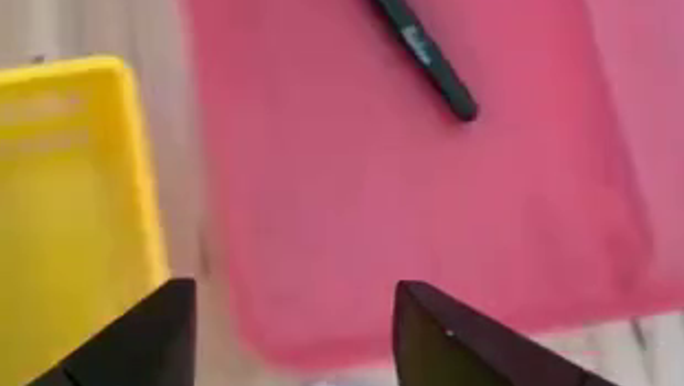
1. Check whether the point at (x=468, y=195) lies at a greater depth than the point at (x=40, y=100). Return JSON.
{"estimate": true}
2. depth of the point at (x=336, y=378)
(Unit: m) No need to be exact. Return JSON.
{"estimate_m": 0.27}
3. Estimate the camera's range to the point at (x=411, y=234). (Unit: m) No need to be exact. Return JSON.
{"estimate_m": 0.29}
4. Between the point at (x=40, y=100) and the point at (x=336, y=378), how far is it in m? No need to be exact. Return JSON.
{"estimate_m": 0.14}
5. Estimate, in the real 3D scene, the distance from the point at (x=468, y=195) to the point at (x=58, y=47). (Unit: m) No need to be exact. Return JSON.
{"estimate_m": 0.17}
